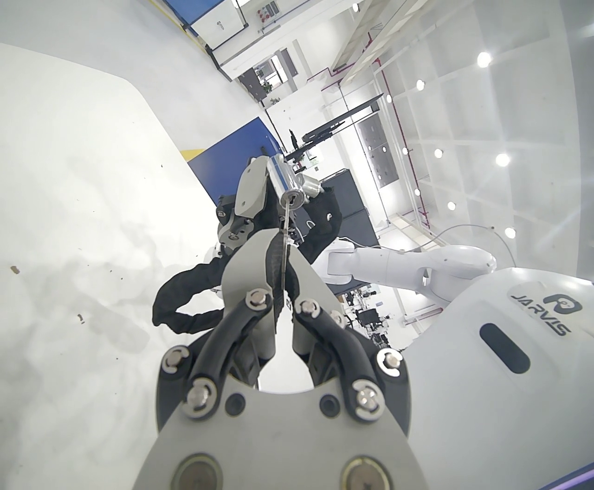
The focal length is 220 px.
Judging from the image, how far is the spot at pixel (280, 22) from the spot at pixel (359, 74)?
A: 268 centimeters B: 604 centimeters C: 905 centimeters D: 403 centimeters
A

Judging from the image, how far is the spot at pixel (268, 424) from the spot at pixel (228, 26)?
A: 423 centimeters B: 605 centimeters
B

Judging from the image, how far is the spot at pixel (61, 374) from the spot at pixel (366, 321)?
A: 664 centimeters B: 1336 centimeters C: 5403 centimeters D: 2686 centimeters
A

Need depth of the spot at pixel (366, 321) from the camera.
A: 285 centimeters B: 134 centimeters C: 606 centimeters
C

Given the spot at pixel (280, 22) and the spot at pixel (268, 424), return the one closer to the camera.
A: the spot at pixel (280, 22) B: the spot at pixel (268, 424)
B

